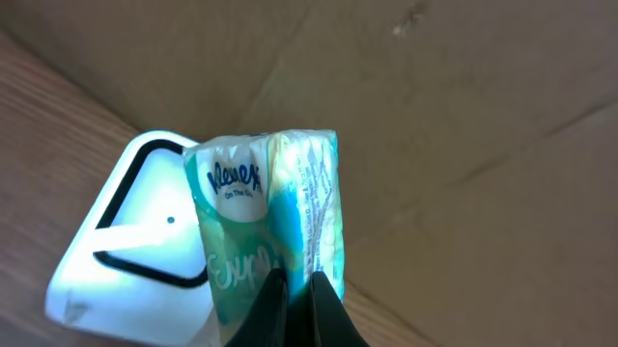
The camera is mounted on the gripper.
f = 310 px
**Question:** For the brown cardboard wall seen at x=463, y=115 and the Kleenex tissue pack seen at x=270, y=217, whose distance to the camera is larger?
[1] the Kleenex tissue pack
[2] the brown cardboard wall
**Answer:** [2]

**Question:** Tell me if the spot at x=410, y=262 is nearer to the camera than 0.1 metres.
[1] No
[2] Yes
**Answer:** [1]

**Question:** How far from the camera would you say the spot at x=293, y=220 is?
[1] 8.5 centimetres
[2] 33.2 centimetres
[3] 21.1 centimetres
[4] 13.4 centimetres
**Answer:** [1]

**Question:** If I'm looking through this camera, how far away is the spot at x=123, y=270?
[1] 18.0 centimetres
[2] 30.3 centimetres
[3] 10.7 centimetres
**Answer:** [1]

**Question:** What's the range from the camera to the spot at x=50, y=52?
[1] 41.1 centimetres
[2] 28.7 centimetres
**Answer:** [2]

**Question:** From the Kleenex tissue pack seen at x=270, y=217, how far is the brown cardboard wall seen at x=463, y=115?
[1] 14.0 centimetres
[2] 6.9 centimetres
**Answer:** [1]

